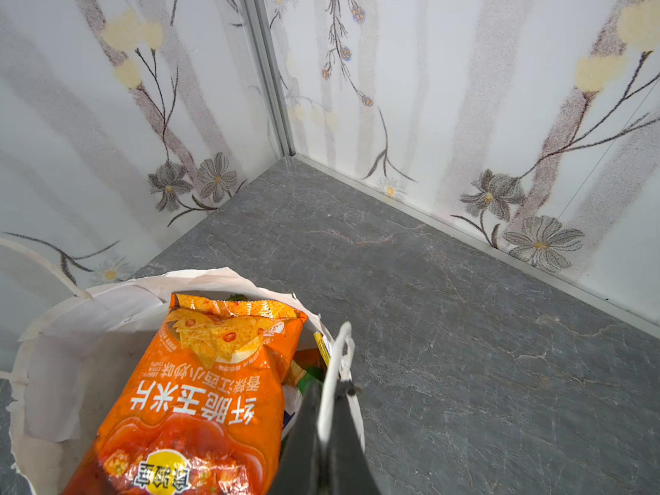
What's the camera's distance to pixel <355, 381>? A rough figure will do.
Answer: Close to 41cm.
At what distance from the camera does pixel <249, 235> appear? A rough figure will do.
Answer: Around 58cm.
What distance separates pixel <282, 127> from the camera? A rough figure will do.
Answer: I'd estimate 70cm.
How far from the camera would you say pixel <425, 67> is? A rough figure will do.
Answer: About 42cm.
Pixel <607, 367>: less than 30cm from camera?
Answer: No
